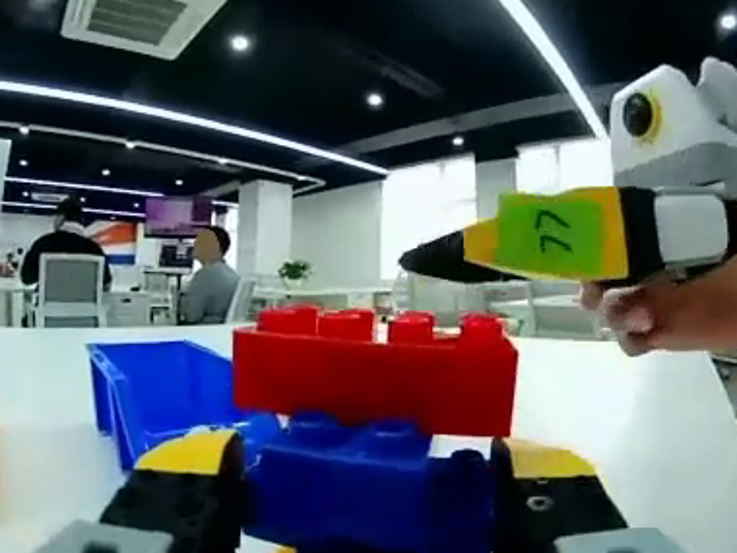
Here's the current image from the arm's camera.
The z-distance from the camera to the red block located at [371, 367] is ten centimetres.
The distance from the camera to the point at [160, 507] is seven centimetres.
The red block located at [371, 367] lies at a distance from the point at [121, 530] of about seven centimetres.
